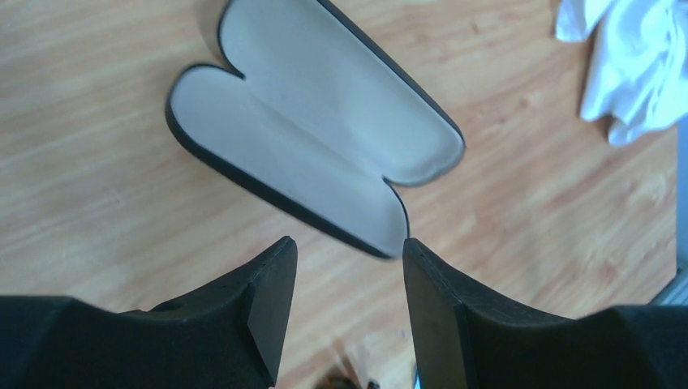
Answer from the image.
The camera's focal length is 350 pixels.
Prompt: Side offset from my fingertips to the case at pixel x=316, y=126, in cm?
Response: 2.2 cm left

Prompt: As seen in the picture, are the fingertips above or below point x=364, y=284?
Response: above

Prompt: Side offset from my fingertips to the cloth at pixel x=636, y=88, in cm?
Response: 26.3 cm right

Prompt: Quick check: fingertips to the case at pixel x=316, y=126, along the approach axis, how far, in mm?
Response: about 93 mm

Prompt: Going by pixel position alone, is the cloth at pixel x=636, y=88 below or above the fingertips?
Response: above

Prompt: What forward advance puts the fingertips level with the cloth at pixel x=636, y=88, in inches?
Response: about 8.2 in

